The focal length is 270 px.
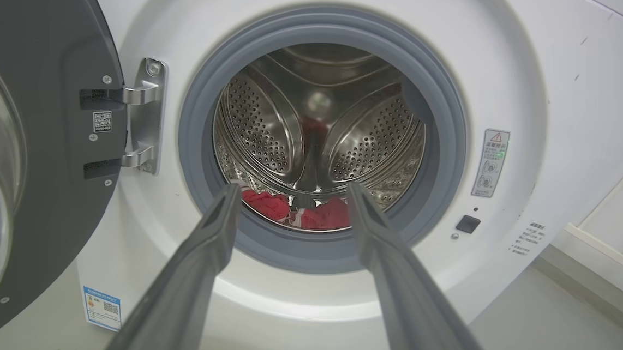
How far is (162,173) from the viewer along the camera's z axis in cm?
34.4

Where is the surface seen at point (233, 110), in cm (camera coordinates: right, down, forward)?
(-21.0, -17.2, 70.9)

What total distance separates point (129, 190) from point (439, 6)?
41.3 cm

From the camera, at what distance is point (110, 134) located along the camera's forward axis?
0.256 metres

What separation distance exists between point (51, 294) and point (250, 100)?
2.036ft

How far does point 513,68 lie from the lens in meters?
0.262

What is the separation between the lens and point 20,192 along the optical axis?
0.213 m

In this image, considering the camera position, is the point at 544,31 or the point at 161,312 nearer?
the point at 161,312

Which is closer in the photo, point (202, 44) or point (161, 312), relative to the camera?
point (161, 312)

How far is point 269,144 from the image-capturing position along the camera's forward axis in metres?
0.745

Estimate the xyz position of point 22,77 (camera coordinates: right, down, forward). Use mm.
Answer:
(-218, -74, 181)

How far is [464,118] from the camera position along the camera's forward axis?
0.293 meters

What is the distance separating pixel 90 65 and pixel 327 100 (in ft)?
1.705

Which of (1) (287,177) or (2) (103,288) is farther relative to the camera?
(1) (287,177)

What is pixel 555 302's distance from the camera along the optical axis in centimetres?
113.6

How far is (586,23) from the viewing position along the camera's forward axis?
23.0cm

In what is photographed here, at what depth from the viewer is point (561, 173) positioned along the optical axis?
0.292 meters

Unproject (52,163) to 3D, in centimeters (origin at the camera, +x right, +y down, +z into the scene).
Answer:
(-23.5, -1.1, 22.4)

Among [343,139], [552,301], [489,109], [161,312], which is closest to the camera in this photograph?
[161,312]

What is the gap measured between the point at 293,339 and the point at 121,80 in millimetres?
452

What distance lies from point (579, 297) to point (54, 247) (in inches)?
73.73

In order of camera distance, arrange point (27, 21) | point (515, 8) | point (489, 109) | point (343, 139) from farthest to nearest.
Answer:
point (343, 139) > point (489, 109) > point (515, 8) > point (27, 21)

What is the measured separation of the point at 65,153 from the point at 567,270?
1874mm
